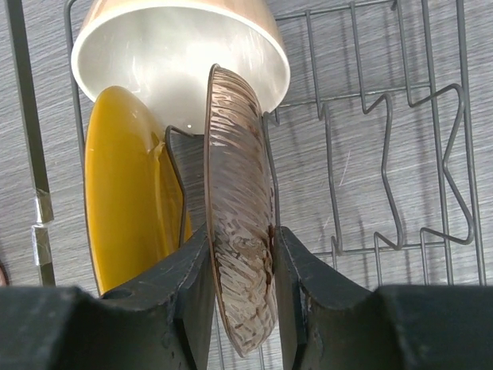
the large plate seen at column 238, row 191 end-to-end length (millimetres) = 117
the yellow plate seen at column 133, row 192 distance from lens (millimetres) = 138
